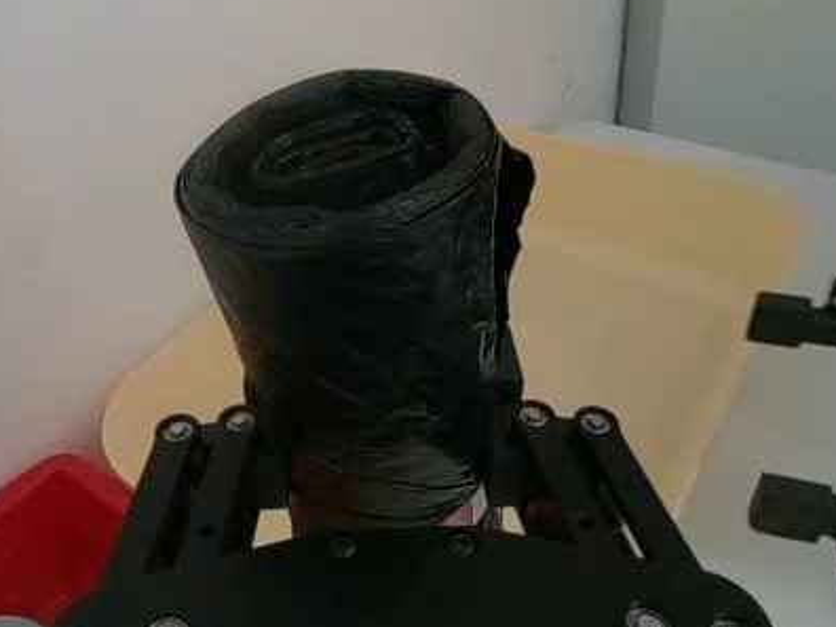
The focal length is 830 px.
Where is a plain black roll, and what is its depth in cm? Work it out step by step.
Position in the image: (366, 391)
Opposite edges: (315, 79), (469, 497)
Apparent size = sqrt((469 - 315)^2 + (497 - 79)^2) = 445 px
Real size ≈ 8.3 cm
Distance = focal length * real size / apparent size = 830 * 8.3 / 445 = 15.5 cm
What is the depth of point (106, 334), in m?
0.403
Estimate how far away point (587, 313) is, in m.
0.558
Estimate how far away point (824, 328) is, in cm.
27.7
